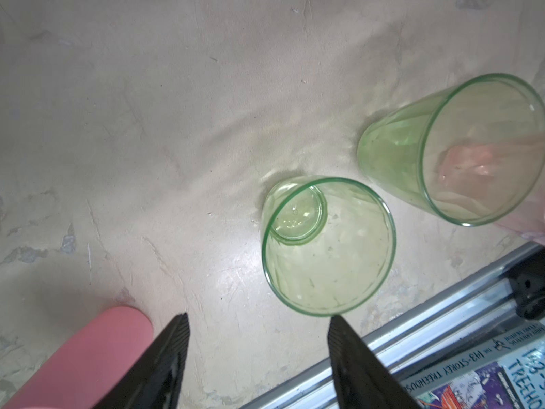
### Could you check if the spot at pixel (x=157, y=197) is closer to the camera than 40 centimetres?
yes

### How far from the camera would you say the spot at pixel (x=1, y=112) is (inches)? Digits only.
6.8

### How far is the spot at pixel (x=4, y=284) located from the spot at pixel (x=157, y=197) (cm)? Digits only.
16.4

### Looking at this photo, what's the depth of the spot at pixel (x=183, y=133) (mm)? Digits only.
198

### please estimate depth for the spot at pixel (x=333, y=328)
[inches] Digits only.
3.6

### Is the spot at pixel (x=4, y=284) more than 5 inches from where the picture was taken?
yes

